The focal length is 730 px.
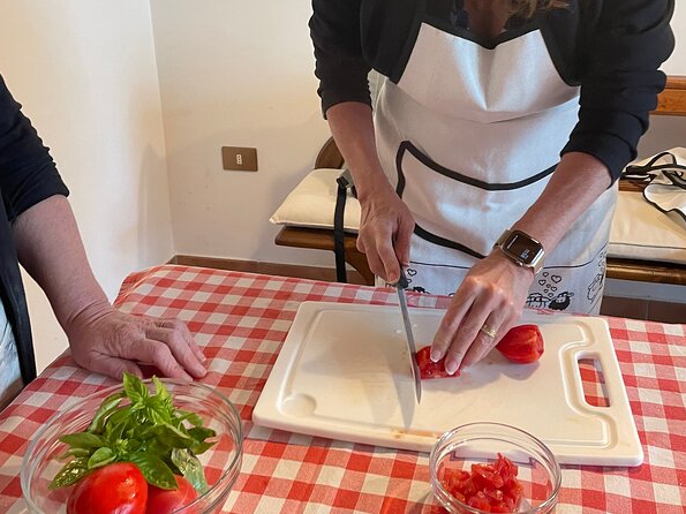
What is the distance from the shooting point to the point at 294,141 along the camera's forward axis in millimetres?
2444

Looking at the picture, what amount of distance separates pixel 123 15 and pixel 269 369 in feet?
5.50

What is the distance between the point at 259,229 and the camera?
8.57 feet

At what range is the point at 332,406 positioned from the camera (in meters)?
0.81

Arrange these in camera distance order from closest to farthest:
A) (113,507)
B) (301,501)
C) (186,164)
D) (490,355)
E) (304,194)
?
(113,507) → (301,501) → (490,355) → (304,194) → (186,164)

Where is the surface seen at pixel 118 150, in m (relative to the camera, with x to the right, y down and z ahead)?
(-0.69, -0.33, 2.26)

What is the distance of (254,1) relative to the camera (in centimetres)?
228

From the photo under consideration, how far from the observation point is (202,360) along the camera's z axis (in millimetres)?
907

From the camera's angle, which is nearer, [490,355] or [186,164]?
[490,355]

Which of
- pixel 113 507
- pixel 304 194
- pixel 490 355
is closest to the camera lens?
pixel 113 507

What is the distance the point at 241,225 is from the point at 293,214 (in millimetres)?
586

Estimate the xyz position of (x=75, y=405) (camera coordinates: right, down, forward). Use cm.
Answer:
(-28, 16, 77)

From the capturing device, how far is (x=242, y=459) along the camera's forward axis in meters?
0.75

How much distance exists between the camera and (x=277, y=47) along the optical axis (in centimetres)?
232

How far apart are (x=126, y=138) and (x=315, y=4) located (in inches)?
53.0

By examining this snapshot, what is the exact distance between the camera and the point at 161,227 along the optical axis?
2.60 metres

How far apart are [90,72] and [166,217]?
0.68 meters

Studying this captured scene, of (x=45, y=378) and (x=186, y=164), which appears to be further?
(x=186, y=164)

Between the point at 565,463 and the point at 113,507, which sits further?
the point at 565,463

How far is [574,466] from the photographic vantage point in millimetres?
738

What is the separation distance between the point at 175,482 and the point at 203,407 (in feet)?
0.54

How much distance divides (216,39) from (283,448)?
1.86 m

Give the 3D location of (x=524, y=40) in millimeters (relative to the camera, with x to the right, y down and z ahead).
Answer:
(250, -299, 998)
